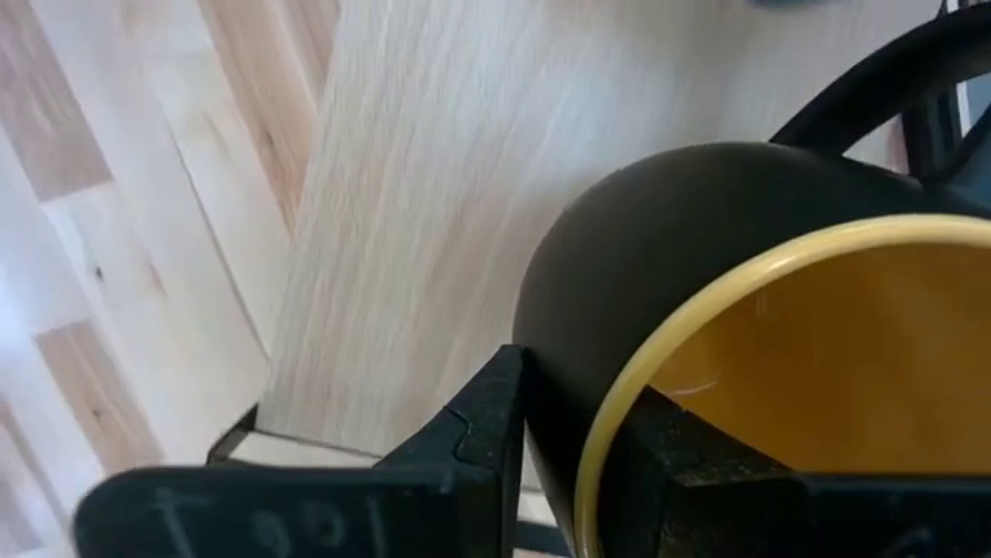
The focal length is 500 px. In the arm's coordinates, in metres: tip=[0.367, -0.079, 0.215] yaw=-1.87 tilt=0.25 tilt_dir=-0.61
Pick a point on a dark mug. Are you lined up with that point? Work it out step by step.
Dark mug: pixel (666, 265)
Spot straight below the gripper: (545, 369)
Offset right in the picture ≈ 0.011 m
Offset up in the picture ≈ 0.025 m
Picture right, in the arm's axes = (cos(yaw), sin(yaw)) = (cos(-1.87), sin(-1.87)) = (-0.295, -0.956)
Picture up, in the arm's axes = (-sin(yaw), cos(yaw)) = (0.956, -0.295)
Move = offset right · picture right + offset up · picture up = 0.011 · (-0.295, -0.956) + 0.025 · (0.956, -0.295) = (0.021, -0.018) m
Goal = tip + move = (0.367, -0.079) + (0.021, -0.018) = (0.388, -0.097) m
Length of the move = √(0.021² + (-0.018)²) = 0.028 m
Lined up (within 0.02 m)? 0.028 ≥ 0.02, so no
